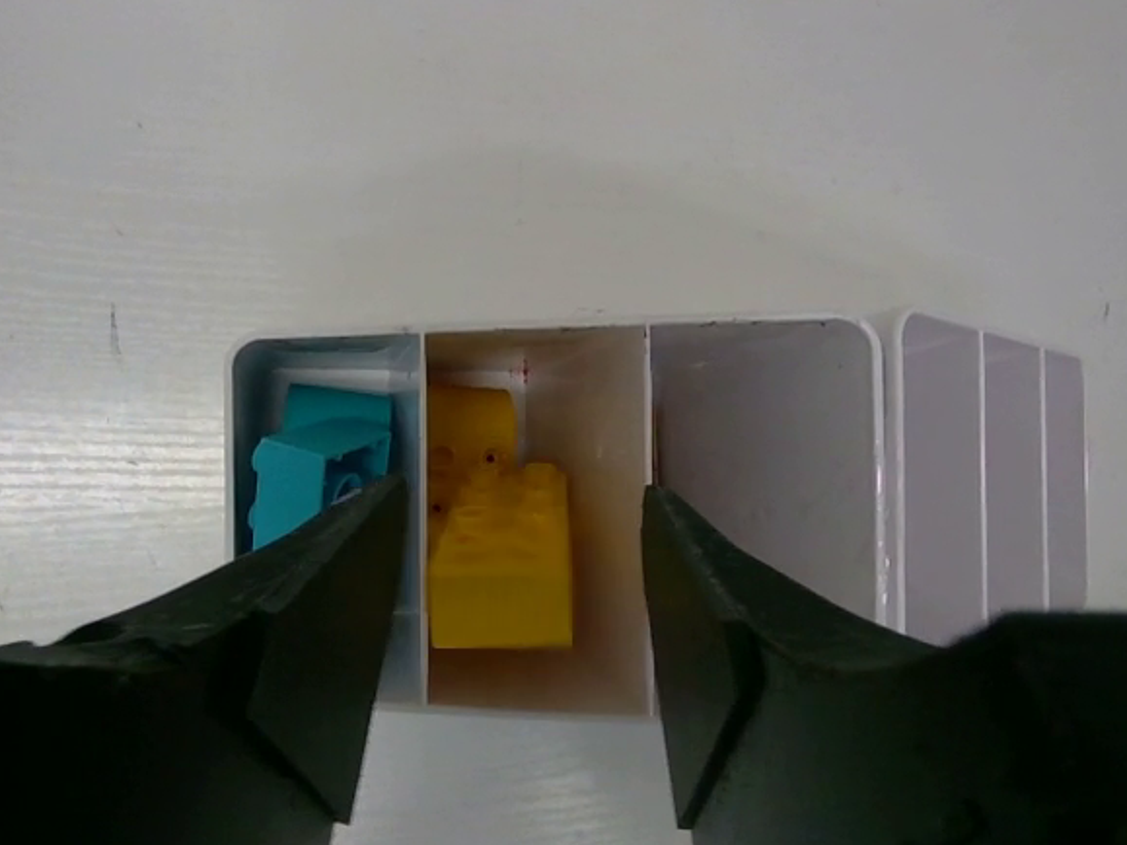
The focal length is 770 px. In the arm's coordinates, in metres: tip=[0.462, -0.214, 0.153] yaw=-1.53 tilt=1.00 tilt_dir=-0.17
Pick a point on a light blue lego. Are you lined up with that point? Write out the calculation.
Light blue lego: at (329, 448)
Spot straight below the gripper: (458, 494)
Offset right in the image ~ -0.035 m
Offset up in the image ~ 0.011 m
Image right, in the arm's axes = (cos(yaw), sin(yaw)) = (cos(-1.53), sin(-1.53)) = (0.041, -0.999)
Image up, in the arm's axes = (-sin(yaw), cos(yaw)) = (0.999, 0.041)
Move = offset right * image right + offset up * image up = -0.035 * (0.041, -0.999) + 0.011 * (0.999, 0.041) = (0.010, 0.035) m
Target = tip + move = (0.462, -0.214) + (0.010, 0.035) = (0.472, -0.179) m
Distance to move = sqrt(0.010**2 + 0.035**2) = 0.036 m
Lined up (within 0.02 m)? 0.036 >= 0.02, so no
